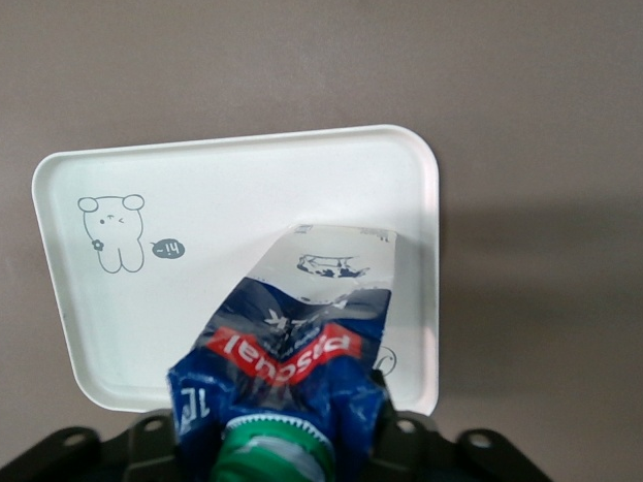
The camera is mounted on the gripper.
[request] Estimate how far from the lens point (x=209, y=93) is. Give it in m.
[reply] Around 0.281 metres.
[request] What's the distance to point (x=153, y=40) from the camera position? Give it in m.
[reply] Around 0.281 metres.
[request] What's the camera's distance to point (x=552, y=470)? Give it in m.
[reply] Around 0.291 metres.
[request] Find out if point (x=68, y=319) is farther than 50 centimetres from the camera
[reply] No.
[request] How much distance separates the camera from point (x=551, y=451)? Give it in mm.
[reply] Around 288 millimetres.
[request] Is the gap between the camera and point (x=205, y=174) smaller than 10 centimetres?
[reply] No.
